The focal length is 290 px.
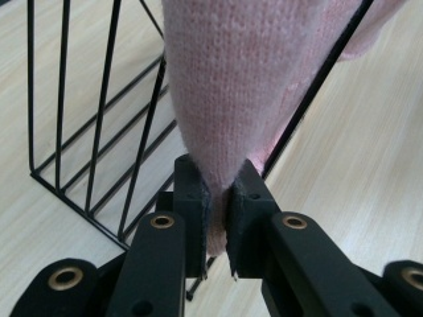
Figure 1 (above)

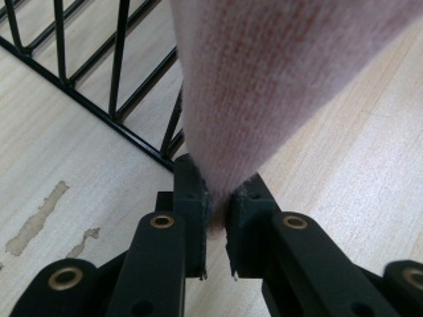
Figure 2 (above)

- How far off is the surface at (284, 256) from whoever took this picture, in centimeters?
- 6.4 centimetres
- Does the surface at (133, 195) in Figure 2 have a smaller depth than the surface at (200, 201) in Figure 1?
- no
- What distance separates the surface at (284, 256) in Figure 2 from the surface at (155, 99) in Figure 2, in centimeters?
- 10.9 centimetres
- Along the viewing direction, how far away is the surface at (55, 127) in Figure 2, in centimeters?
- 14.0 centimetres
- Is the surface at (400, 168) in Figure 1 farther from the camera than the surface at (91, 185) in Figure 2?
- yes
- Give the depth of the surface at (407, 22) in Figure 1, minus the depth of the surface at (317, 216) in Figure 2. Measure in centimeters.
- 23.8 centimetres
